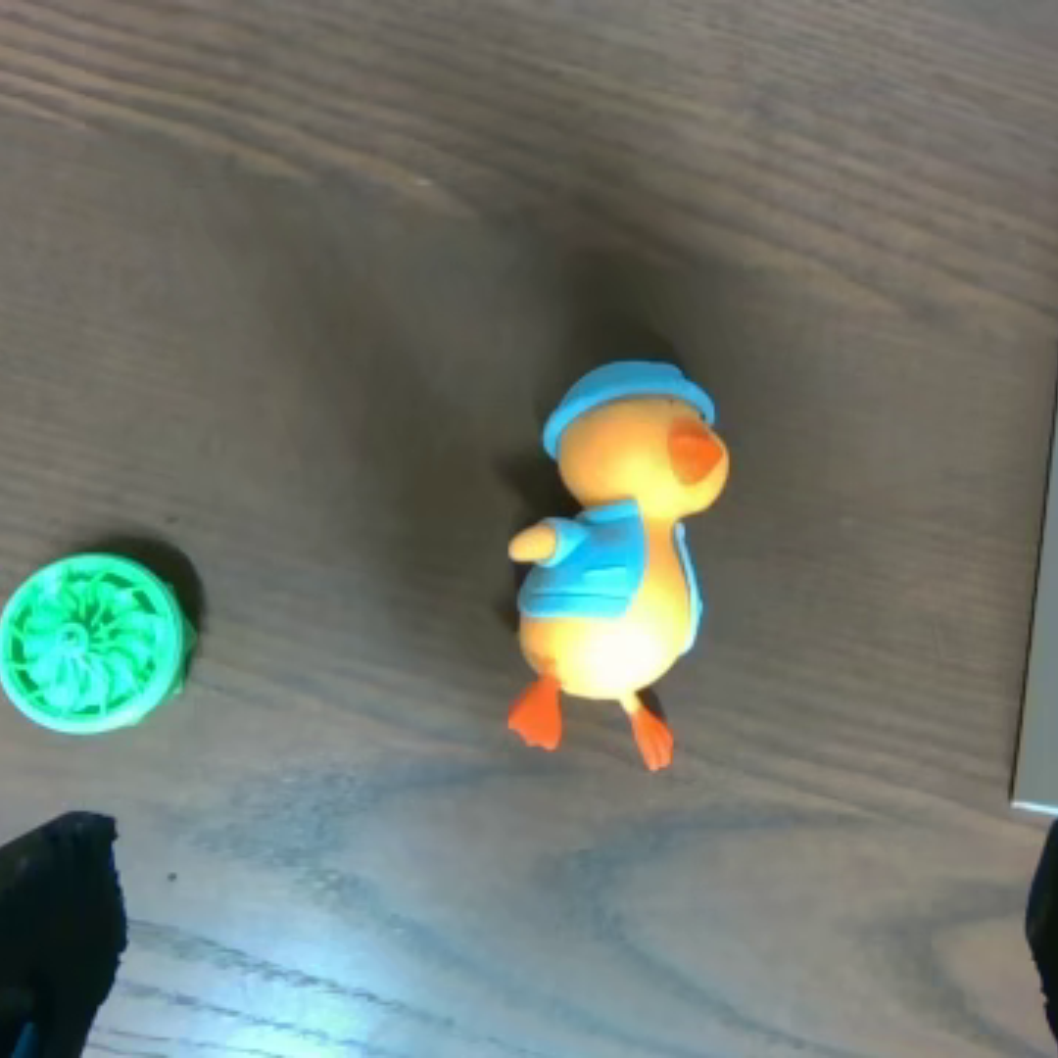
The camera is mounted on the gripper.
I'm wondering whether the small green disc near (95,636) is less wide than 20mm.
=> No.
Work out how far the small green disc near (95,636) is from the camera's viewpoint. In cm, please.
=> 27.5cm.
